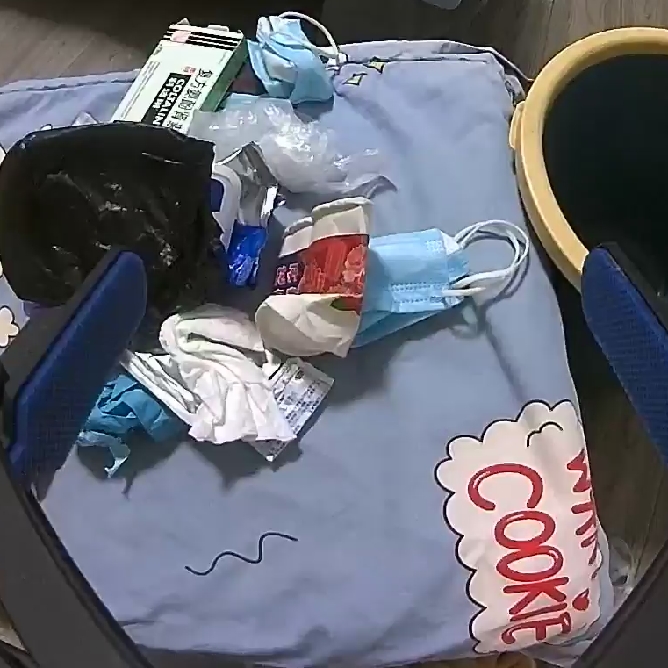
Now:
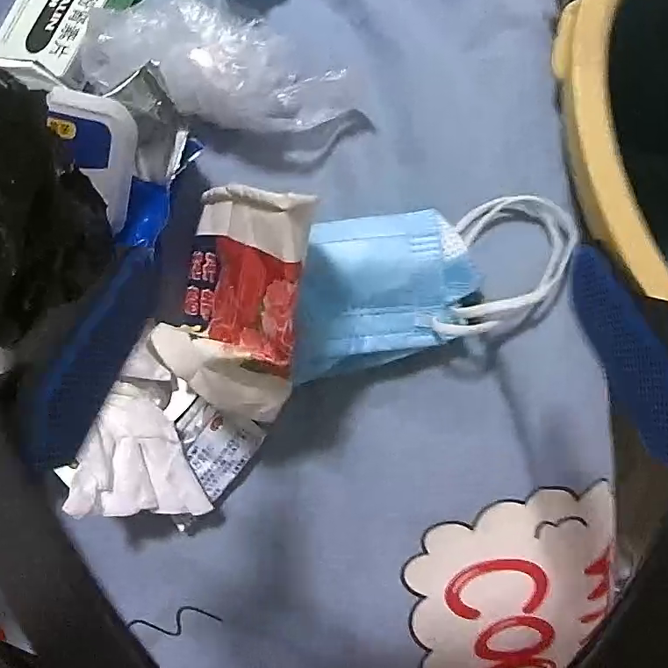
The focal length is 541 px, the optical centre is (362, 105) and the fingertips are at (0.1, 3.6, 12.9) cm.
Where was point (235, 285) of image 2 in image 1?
[322, 265]
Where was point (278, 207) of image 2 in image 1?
[356, 204]
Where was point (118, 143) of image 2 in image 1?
[228, 195]
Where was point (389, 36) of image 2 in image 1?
[402, 130]
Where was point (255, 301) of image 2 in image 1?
[339, 266]
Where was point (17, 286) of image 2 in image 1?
[163, 282]
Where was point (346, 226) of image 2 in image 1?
[383, 238]
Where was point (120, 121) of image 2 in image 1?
[231, 180]
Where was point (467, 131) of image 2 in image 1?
[457, 187]
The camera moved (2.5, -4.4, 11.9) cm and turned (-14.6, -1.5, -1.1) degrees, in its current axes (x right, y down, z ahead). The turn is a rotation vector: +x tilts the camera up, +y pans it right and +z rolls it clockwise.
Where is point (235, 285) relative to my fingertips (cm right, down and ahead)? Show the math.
Match in image 1: (322, 265)
Lens distortion: small
Without the rotation = (322, 265) rotated by (14.6, 1.5, 1.1) degrees = (336, 122)
Disparity in y = 122 - 285 = -163 px
Pixels from centre = 122 - 105 = 17 px
Depth = (focal length * move down - pixels from centre * move ahead) / disparity = (541 * (-4.4) - 17 * 11.9) / (-163) = (-2380.4 - 202.3) / (-163) = -2582.7 / (-163) = 15.8 cm
Right of the camera: about -3.9 cm
Down from the camera: about 5.6 cm
From the fingertips = (right, down, depth) - fingertips = (-3.9, 5.6, 15.8) - (0.1, 3.6, 12.9) = (-4.0, 2.0, 2.9) cm
Between the fingers? no
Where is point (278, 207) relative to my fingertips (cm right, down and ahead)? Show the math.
Match in image 1: (356, 204)
Lens distortion: small
Without the rotation = (356, 204) rotated by (14.6, 1.5, 1.1) degrees = (370, 65)
Disparity in y = 65 - 207 = -142 px
Pixels from centre = 65 - 105 = -40 px
Depth = (focal length * move down - pixels from centre * move ahead) / disparity = (541 * (-4.4) - (-40) * 11.9) / (-142) = (-2380.4 - (-476)) / (-142) = -1904.4 / (-142) = 13.4 cm
Right of the camera = (x - centre x) * depth / focal length = (278 - 362) * 13.4 / 541 = -2.1 cm
Down from the camera = (y - centre y) * depth / focal length = (207 - 105) * 13.4 / 541 = 2.5 cm
From the fingertips = (right, down, depth) - fingertips = (-2.1, 2.5, 13.4) - (0.1, 3.6, 12.9) = (-2.2, -1.1, 0.5) cm
Between the fingers? maybe
